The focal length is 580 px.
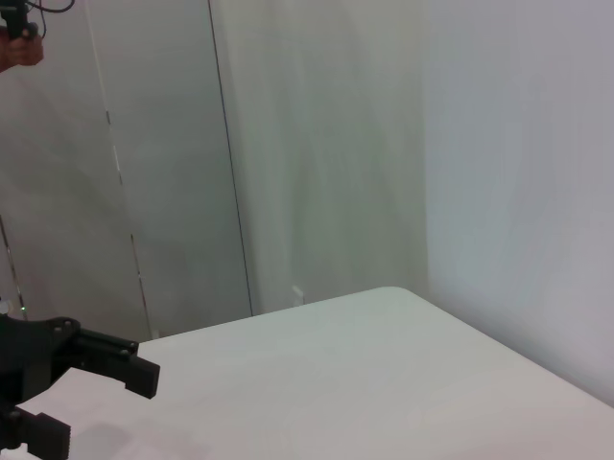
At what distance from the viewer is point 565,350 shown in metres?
0.558

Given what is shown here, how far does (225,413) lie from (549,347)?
32.0cm

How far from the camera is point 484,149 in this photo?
60.9 centimetres

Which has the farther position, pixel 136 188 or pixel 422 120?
pixel 136 188

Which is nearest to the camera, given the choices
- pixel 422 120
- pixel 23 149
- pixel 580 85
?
pixel 580 85

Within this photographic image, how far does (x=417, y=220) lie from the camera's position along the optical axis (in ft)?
2.530

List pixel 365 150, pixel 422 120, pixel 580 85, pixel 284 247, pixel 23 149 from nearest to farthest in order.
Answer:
pixel 580 85, pixel 422 120, pixel 365 150, pixel 284 247, pixel 23 149

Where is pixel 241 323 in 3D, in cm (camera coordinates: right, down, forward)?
(-9.0, 11.4, 72.2)

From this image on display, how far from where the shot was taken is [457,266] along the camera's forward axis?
70.2 cm

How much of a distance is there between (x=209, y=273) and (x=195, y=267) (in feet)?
0.165

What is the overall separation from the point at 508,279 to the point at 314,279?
25.32 inches

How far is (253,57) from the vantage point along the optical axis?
1.320 meters

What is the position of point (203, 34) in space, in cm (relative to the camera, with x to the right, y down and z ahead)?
(-31.4, -56.6, 167.2)

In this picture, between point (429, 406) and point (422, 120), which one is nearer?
point (429, 406)

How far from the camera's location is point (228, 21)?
1.468 metres

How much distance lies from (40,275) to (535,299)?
5.545 ft

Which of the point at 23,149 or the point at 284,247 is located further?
the point at 23,149

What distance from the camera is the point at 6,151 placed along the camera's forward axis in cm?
175.3

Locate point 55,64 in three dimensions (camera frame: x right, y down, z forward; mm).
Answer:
(-739, -478, 1679)

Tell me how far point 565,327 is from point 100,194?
5.138 ft

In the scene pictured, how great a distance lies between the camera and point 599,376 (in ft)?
1.719

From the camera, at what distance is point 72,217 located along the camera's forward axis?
6.007ft

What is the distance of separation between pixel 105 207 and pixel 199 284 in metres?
0.383
